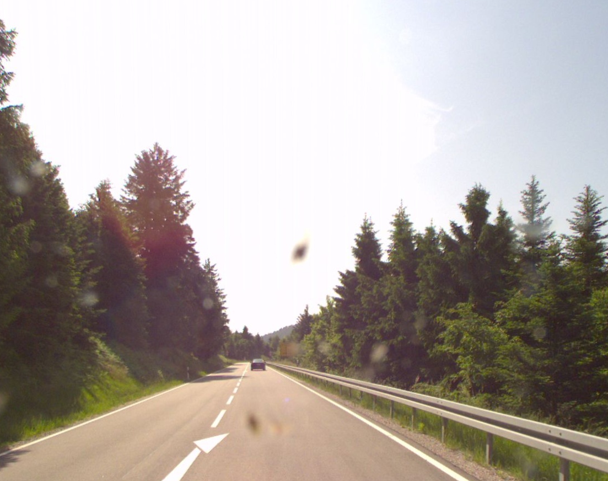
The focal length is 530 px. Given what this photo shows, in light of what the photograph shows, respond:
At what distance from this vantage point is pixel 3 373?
15900 mm

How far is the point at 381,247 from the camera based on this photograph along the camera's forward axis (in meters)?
47.0

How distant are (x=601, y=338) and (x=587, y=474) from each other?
1535 centimetres

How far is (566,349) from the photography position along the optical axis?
2008 cm

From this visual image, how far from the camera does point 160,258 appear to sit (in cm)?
5782

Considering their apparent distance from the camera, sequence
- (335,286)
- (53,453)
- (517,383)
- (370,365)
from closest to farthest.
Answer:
(53,453) → (517,383) → (370,365) → (335,286)

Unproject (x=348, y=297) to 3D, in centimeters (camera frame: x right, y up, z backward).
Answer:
(362, -483, -4564)

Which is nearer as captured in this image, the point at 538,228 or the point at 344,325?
the point at 538,228

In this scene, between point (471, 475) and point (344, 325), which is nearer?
point (471, 475)

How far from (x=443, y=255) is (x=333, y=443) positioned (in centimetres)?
2562

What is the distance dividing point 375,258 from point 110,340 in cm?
2261

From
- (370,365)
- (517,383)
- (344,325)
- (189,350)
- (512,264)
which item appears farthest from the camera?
(189,350)

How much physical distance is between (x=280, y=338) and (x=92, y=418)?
62356mm

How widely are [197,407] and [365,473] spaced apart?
417 inches

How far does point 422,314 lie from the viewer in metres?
33.0

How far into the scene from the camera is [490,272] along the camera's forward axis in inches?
1196

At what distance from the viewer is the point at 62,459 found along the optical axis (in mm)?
7911

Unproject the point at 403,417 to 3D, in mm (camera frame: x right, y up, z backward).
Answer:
(2355, -4111, -12301)

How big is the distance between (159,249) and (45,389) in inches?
1590

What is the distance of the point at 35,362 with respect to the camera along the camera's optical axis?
1917 centimetres

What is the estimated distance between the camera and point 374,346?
1466 inches

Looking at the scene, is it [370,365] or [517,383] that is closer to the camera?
[517,383]

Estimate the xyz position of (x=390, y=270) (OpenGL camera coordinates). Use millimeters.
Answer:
(6436, -2399, -41514)
